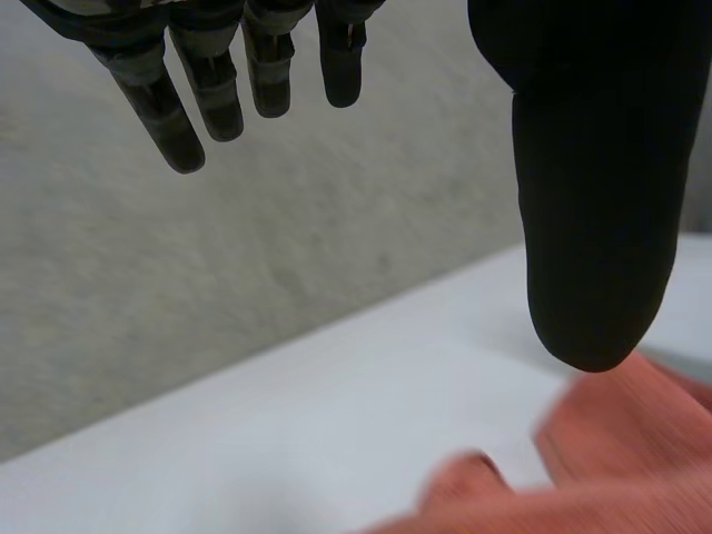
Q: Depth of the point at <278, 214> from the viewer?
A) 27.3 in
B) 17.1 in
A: A
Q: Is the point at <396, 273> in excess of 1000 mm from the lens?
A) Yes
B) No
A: B
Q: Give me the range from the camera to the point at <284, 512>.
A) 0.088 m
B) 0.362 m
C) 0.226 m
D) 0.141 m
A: B
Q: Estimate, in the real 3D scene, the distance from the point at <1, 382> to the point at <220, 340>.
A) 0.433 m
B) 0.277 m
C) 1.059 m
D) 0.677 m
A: B
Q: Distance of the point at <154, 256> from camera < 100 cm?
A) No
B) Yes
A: B
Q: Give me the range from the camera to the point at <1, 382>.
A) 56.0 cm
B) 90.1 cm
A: A
